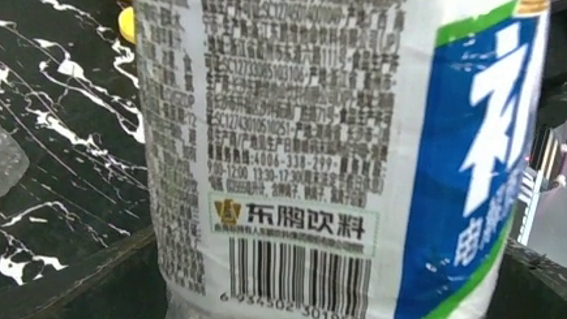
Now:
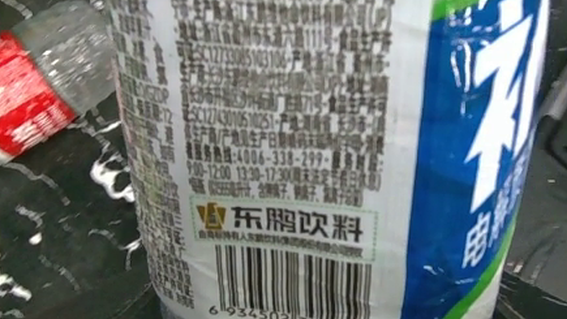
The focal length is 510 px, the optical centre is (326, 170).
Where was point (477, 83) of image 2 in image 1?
moved
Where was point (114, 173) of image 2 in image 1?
[22, 263]
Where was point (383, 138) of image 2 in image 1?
moved
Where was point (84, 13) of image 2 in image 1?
out of view
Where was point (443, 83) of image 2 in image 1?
moved
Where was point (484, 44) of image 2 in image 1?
moved
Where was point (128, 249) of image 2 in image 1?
out of view
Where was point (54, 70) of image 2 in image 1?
out of view
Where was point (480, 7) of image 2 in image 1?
moved
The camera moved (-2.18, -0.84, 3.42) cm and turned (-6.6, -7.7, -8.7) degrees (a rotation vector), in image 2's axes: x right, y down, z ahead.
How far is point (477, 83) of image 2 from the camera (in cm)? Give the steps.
In image 1: it moved, so can't triangulate
Depth ≈ 5.8 cm
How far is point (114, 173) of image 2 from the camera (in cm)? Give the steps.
In image 1: (22, 263)
Lens distortion: small
Without the rotation = (22, 263) rotated by (6.6, 7.7, 8.7) degrees = (105, 161)
Disparity in y = 161 − 173 = -12 px
Pixels from centre = 161 − 170 = -9 px
Depth = (focal length × move down − pixels from centre × move ahead) / disparity = (510 × (-0.84) − (-9) × 3.42) / (-12) = (-428.4 − (-30.78)) / (-12) = -397.62 / (-12) = 33.1 cm
